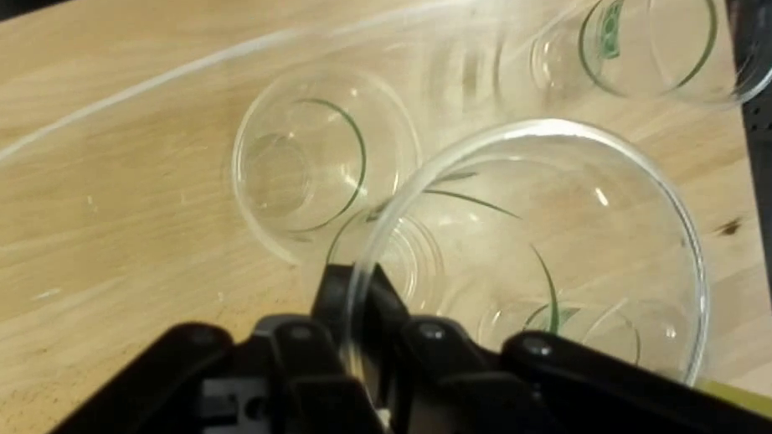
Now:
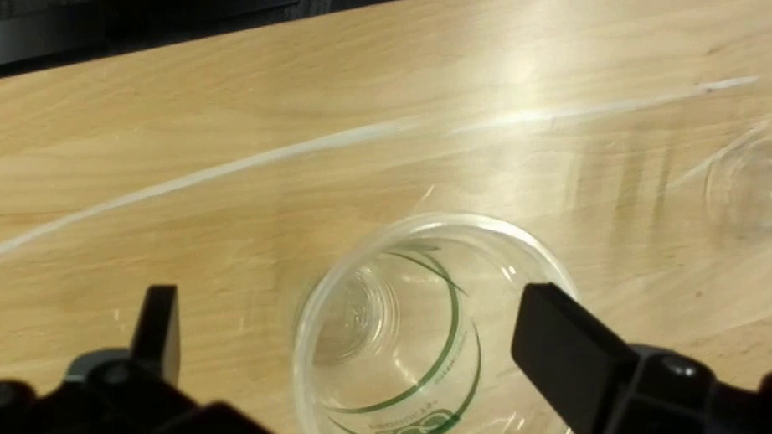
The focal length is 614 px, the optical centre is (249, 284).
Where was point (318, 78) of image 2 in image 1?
[220, 3]
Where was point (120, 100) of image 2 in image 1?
[72, 36]
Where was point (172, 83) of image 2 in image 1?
[109, 18]
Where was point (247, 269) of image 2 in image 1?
[184, 155]
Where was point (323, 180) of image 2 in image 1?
[234, 82]
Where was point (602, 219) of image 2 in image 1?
[453, 91]
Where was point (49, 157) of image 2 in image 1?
[25, 84]
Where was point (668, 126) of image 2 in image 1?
[498, 14]
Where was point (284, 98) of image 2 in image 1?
[196, 21]
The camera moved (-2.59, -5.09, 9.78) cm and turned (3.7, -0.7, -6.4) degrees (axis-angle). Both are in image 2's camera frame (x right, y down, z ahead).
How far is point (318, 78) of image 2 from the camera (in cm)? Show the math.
Match in image 1: (220, 3)
Lens distortion: small
Without the rotation = (220, 3) rotated by (-3.7, 0.7, 6.4) degrees = (257, 49)
Parallax in x = 257 − 318 = -61 px
Pixels from centre = 257 − 249 = 8 px
Depth = (focal length × move right − pixels from centre × move ahead) ÷ parallax = (614 × (-2.59) − 8 × 9.78) ÷ (-61) = (-1590.26 − 78.24) ÷ (-61) = -1668.5 ÷ (-61) = 27.4 cm
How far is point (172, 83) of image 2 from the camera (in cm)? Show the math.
Match in image 1: (109, 18)
Lens distortion: small
Without the rotation = (109, 18) rotated by (-3.7, 0.7, 6.4) degrees = (148, 51)
Parallax in y = 51 − 83 = -32 px
Pixels from centre = 51 − 284 = -233 px
Depth = (focal length × move down − pixels from centre × move ahead) ÷ parallax = (614 × (-5.09) − (-233) × 9.78) ÷ (-32) = (-3125.26 − (-2278.74)) ÷ (-32) = -846.52 ÷ (-32) = 26.5 cm
